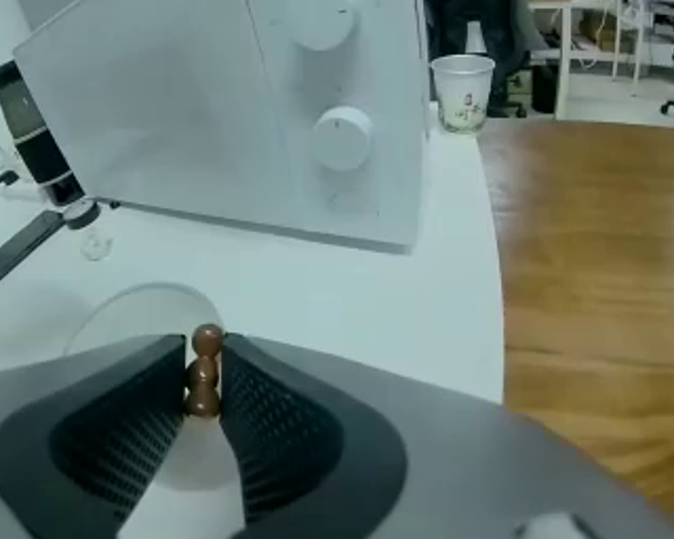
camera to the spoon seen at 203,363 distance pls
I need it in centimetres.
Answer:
10.6 cm
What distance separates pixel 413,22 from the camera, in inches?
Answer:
5.6 in
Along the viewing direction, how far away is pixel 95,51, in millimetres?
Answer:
182 mm
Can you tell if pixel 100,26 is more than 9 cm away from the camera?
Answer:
yes
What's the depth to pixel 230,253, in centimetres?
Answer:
29.1 cm
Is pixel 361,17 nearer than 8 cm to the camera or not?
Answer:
no
